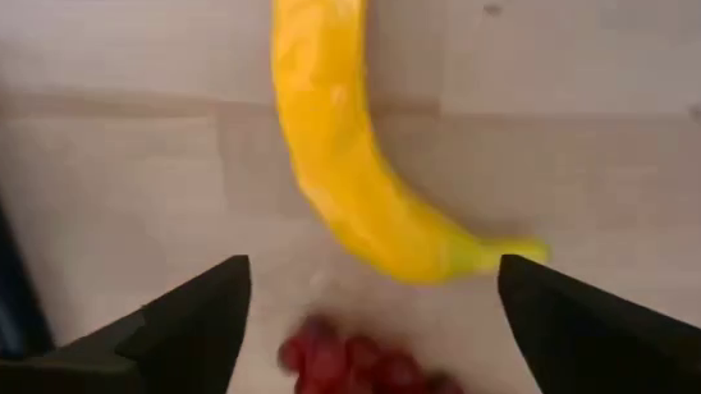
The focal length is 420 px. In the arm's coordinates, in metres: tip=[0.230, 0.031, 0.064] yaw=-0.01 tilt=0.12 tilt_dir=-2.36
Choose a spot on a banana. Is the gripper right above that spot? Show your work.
Banana: pixel (343, 147)
Going straight down, the gripper lands at: (372, 211)
Error right in the picture: about -0.010 m
Error up in the picture: about 0.023 m
Picture right, in the arm's axes = (cos(yaw), sin(yaw)) = (cos(-0.01), sin(-0.01)) = (1.000, -0.010)
Picture up, in the arm's axes = (-sin(yaw), cos(yaw)) = (0.010, 1.000)
Move = error right * picture right + error up * picture up = -0.010 * (1.000, -0.010) + 0.023 * (0.010, 1.000) = (-0.010, 0.023) m
New position = tip + move = (0.230, 0.031) + (-0.010, 0.023) = (0.220, 0.054) m
Distance to move = sqrt((-0.010)^2 + 0.023^2) = 0.025 m
Lined up (within 0.02 m)? 0.025 >= 0.02, so no
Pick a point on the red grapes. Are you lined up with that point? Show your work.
Red grapes: pixel (367, 380)
Going straight down, the gripper lands at: (372, 211)
Error right in the picture: about 0.001 m
Error up in the picture: about -0.084 m
Picture right, in the arm's axes = (cos(yaw), sin(yaw)) = (cos(-0.01), sin(-0.01)) = (1.000, -0.010)
Picture up, in the arm's axes = (-sin(yaw), cos(yaw)) = (0.010, 1.000)
Move = error right * picture right + error up * picture up = 0.001 * (1.000, -0.010) + (-0.084) * (0.010, 1.000) = (0.000, -0.084) m
New position = tip + move = (0.230, 0.031) + (0.000, -0.084) = (0.230, -0.053) m
Distance to move = sqrt(0.000^2 + (-0.084)^2) = 0.084 m
Lined up (within 0.02 m)? 0.084 >= 0.02, so no
